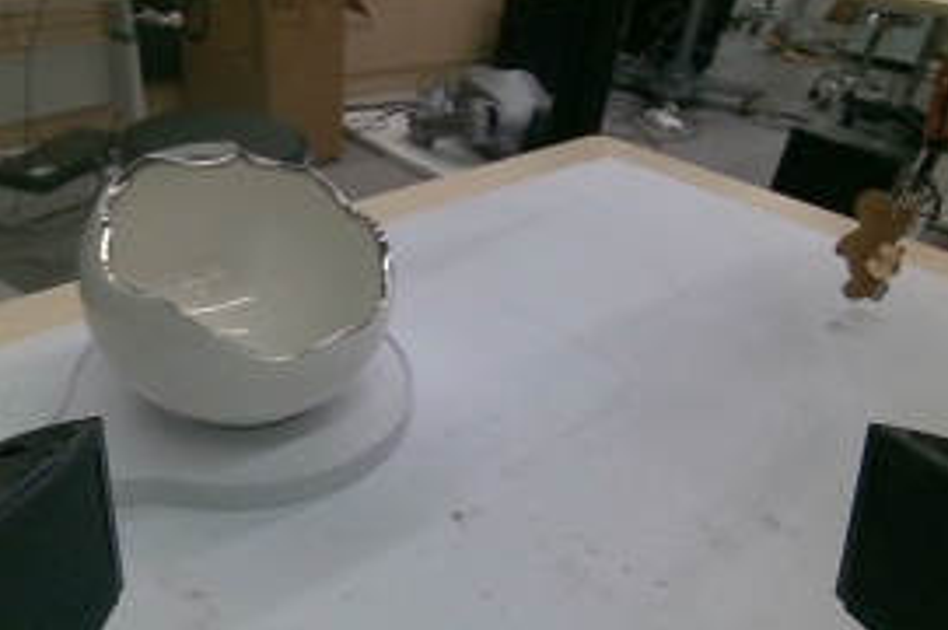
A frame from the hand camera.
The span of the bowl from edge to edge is 0.129 m.
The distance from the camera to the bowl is 0.381 m.
